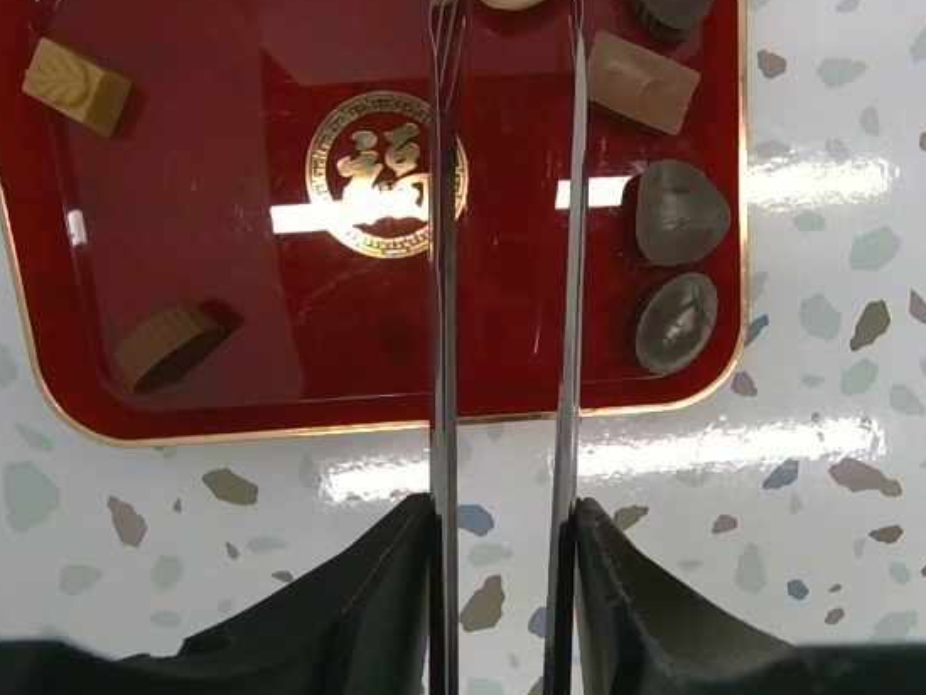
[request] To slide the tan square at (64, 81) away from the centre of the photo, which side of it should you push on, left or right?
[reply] right
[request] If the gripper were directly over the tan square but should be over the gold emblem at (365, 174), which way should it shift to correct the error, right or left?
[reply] right
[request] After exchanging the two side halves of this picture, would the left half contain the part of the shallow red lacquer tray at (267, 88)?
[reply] no
